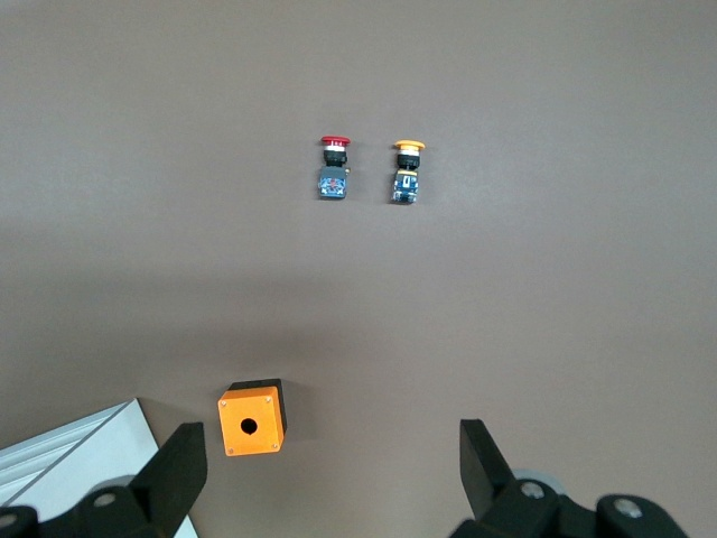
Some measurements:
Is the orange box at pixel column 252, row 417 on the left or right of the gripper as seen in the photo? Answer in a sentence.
The lateral correction needed for the orange box is to the left.
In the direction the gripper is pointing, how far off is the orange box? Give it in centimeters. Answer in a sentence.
Looking down the gripper's axis, the fingertips are behind the orange box by 38.1 centimetres.
